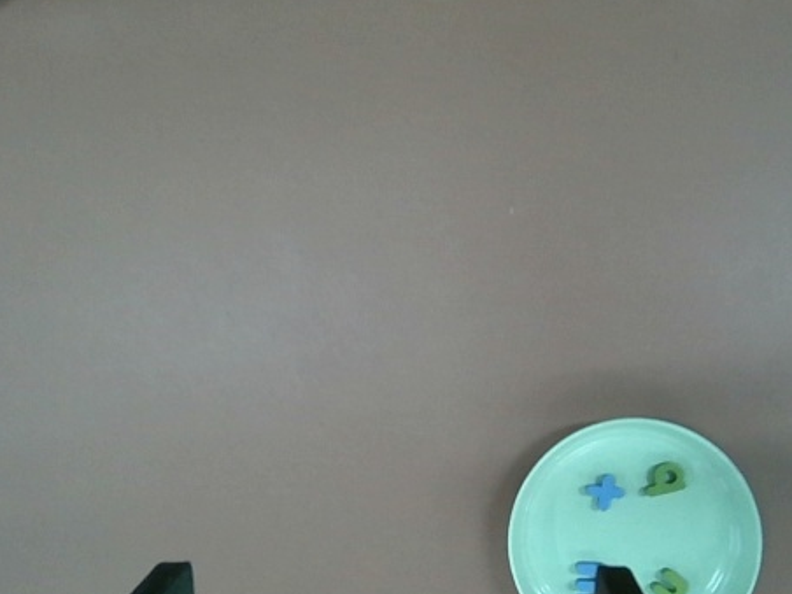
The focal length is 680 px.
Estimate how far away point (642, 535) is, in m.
0.56
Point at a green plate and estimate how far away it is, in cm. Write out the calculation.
Pixel: (689, 540)
Edges: (508, 546), (759, 523)
Size in the image = √((759 − 508)² + (546 − 523)²) = 252 px
Physical size ≈ 20.0 cm
Distance = focal length × physical size / size in the image = 680 × 20.0 / 252 = 54.0 cm
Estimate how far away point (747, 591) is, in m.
0.53
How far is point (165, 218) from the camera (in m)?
0.59
